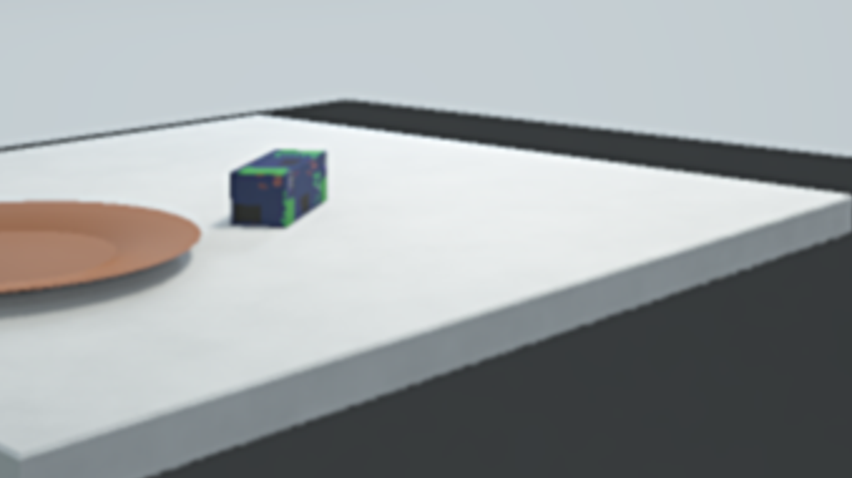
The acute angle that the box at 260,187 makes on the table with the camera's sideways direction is 77°.
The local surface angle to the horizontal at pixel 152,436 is 90°.
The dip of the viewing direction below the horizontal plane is 13°.
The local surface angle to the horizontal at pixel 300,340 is 0°.
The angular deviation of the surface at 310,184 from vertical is 0°.
